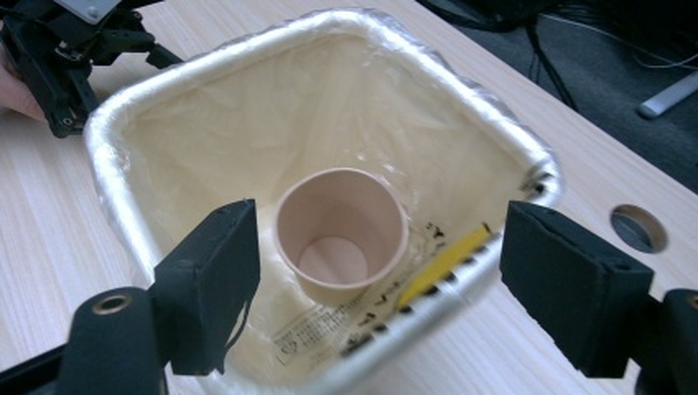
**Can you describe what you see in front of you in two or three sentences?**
A squarish bin lined with thin, see-through plastic stands on a light wood-grain table, with a pinkish-beige cup inside it. Two dark gripper fingers are in view at the left and right, and part of another black mechanism is at the top left. Beyond the table's edge there is a dark floor with some cables.

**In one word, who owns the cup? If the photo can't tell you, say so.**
Unknown

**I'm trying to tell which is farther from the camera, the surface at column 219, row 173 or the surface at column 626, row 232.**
surface at column 626, row 232

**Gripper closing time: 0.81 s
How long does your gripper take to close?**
My gripper takes 0.81 s to close.

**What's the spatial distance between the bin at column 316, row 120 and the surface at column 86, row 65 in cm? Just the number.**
20.2

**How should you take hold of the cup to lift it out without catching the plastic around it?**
Grip its rim gently, lift straight up.

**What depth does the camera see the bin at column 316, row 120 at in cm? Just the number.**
24.9

